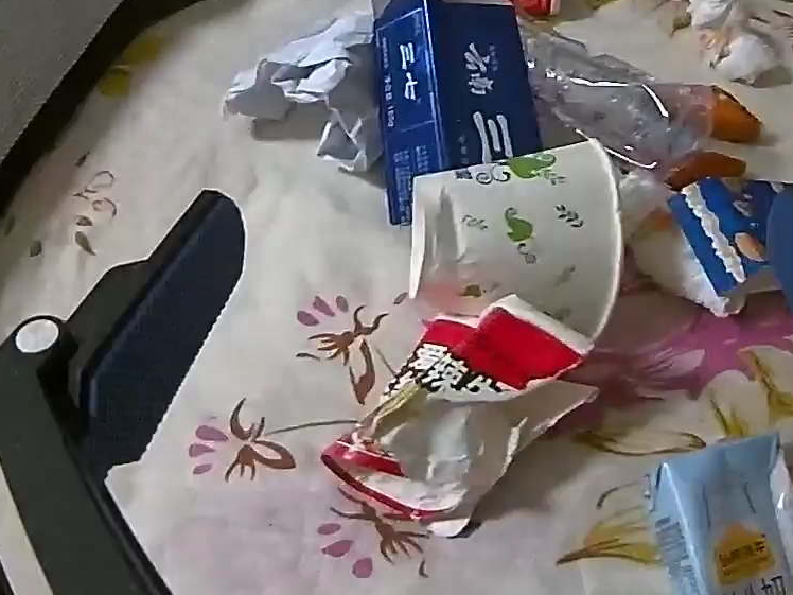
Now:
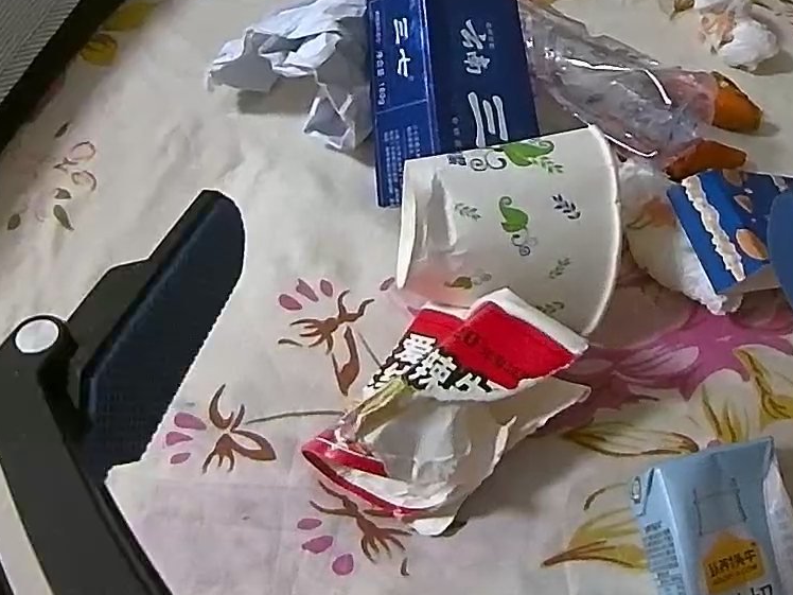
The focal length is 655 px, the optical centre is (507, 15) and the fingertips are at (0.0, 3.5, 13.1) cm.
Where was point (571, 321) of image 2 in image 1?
[579, 325]
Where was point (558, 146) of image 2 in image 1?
[560, 159]
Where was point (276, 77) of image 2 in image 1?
[288, 104]
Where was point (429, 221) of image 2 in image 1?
[439, 232]
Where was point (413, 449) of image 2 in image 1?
[428, 450]
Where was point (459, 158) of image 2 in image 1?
[466, 173]
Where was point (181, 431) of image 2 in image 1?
[204, 443]
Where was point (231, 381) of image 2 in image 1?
[252, 394]
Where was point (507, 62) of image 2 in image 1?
[510, 82]
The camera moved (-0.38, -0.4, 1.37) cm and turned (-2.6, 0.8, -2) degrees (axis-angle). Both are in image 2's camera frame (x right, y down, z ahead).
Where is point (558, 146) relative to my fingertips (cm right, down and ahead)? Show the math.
In image 1: (560, 159)
Lens distortion: small
Without the rotation = (560, 159) rotated by (2.6, -0.8, 2) degrees = (546, 130)
Parallax in y = 130 − 146 = -16 px
Pixels from centre = 130 − 15 = 115 px
Depth = (focal length × move down − pixels from centre × move ahead) / parallax = (655 × (-0.4) − 115 × 1.37) / (-16) = (-262 − 157.55) / (-16) = -419.55 / (-16) = 26.2 cm
Right of the camera = (x − centre x) × depth / focal length = (558 − 507) × 26.2 / 655 = 2.0 cm
Down from the camera = (y − centre y) × depth / focal length = (146 − 15) × 26.2 / 655 = 5.2 cm
Offset = (right, down, depth) − fingertips = (2.0, 5.2, 26.2) − (0.0, 3.5, 13.1) = (2.0, 1.7, 13.1) cm
Between the fingers? no
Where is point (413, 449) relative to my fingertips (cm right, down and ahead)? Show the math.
In image 1: (428, 450)
Lens distortion: noticeable, but triangulation still works here
Without the rotation = (428, 450) rotated by (2.6, -0.8, 2) degrees = (407, 406)
Parallax in y = 406 − 449 = -43 px
Pixels from centre = 406 − 15 = 391 px
Depth = (focal length × move down − pixels from centre × move ahead) / parallax = (655 × (-0.4) − 391 × 1.37) / (-43) = (-262 − 535.67) / (-43) = -797.67 / (-43) = 18.6 cm
Right of the camera ≈ -3.2 cm
Down from the camera ≈ 14.8 cm
Offset = (right, down, depth) − fingertips = (-3.2, 14.8, 18.6) − (0.0, 3.5, 13.1) = (-3.2, 11.3, 5.5) cm
Between the fingers? no
